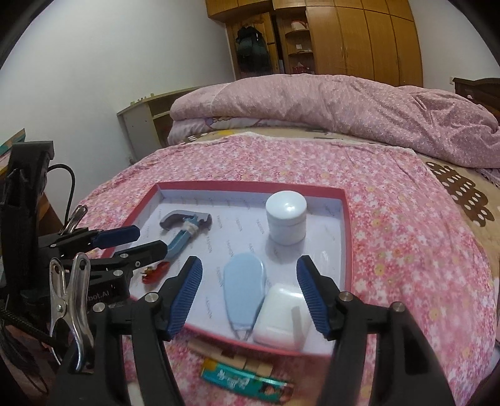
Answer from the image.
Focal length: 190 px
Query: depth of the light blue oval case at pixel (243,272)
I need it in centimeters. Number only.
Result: 17.4
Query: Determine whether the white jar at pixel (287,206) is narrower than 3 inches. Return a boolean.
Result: True
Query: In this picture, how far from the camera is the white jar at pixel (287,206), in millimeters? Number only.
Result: 181
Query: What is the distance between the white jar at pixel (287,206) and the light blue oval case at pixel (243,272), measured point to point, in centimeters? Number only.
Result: 7.5
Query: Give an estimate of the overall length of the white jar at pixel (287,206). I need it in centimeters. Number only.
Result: 5.6
